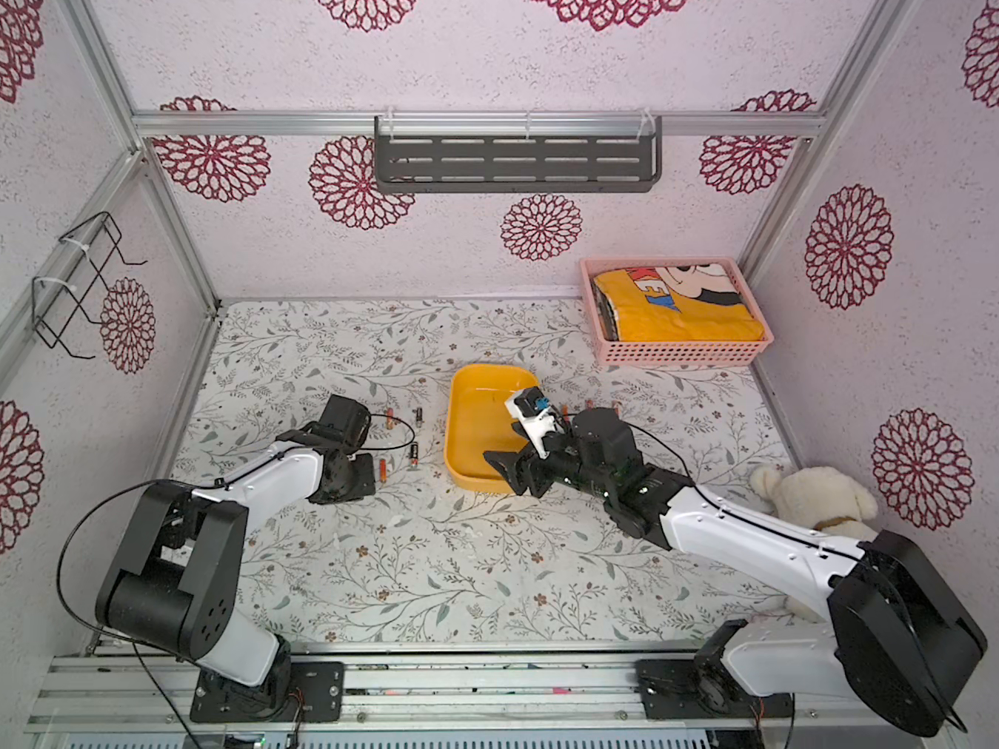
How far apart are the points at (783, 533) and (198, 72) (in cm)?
102.8
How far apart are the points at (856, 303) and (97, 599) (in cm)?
112.0
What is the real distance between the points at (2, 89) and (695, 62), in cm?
99.7
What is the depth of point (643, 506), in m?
0.611
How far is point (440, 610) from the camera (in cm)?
82.4
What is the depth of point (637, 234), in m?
1.173
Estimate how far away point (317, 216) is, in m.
1.120
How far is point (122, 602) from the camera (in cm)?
45.1
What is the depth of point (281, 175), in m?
1.042
